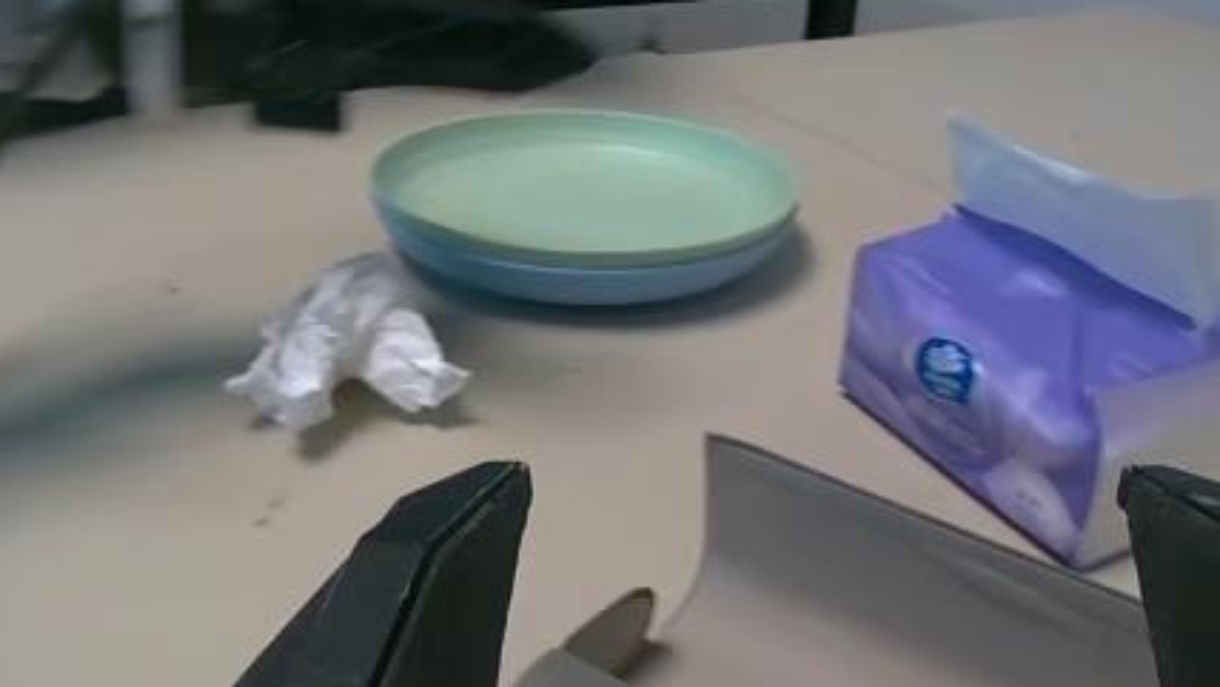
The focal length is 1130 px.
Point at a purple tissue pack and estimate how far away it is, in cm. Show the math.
Location: (1038, 377)
Edge pixels: (1016, 527), (1096, 271)
Apparent size = √((1096 - 1016)² + (527 - 271)²) = 268 px
True size ≈ 8.4 cm
Distance from the camera = focal length × true size / apparent size = 1130 × 8.4 / 268 = 35.4 cm
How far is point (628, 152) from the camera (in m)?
0.58
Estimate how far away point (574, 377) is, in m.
0.40
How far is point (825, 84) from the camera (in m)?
0.80
